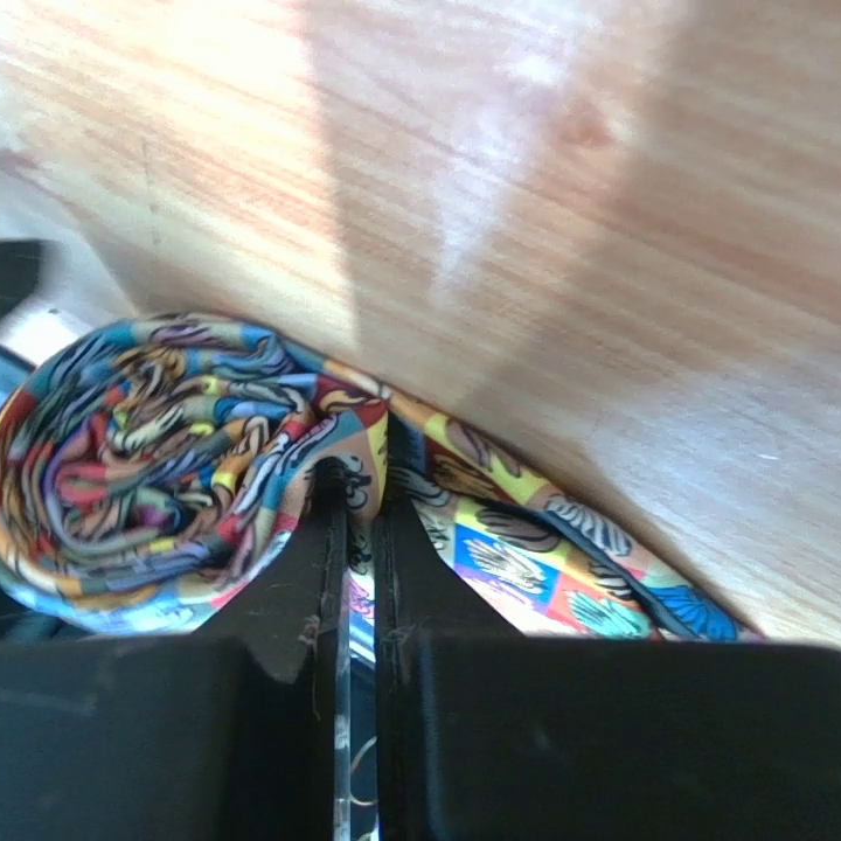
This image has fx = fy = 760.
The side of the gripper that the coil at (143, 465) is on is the left.
